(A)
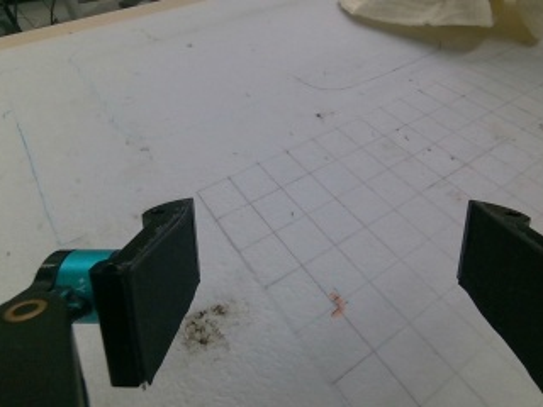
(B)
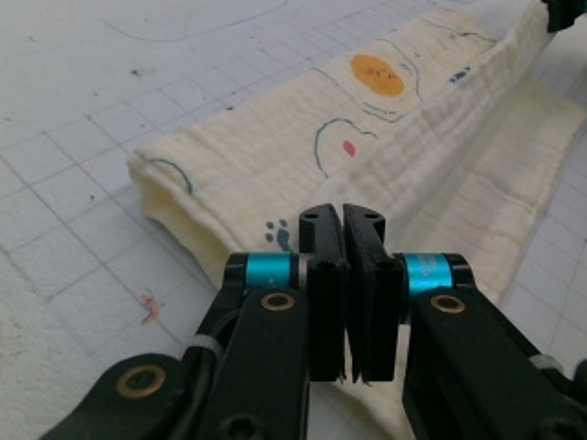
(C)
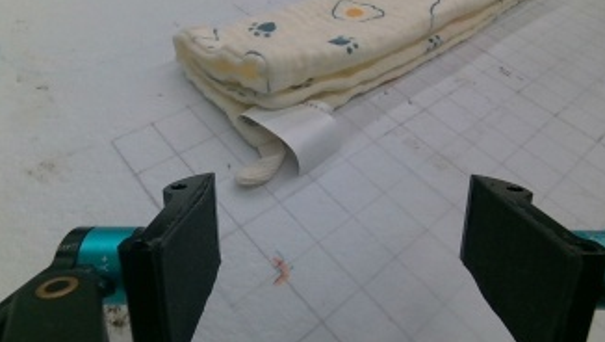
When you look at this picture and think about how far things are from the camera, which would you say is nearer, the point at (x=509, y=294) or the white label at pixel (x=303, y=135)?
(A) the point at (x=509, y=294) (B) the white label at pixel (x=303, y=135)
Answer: A
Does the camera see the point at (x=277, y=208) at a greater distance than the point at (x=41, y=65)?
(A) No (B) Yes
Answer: A
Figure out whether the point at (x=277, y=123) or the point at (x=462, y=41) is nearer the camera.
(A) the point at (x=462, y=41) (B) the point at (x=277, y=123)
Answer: B
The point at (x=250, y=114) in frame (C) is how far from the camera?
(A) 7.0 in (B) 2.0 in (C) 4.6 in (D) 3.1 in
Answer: A
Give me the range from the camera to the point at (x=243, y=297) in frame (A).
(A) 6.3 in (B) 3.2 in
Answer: A
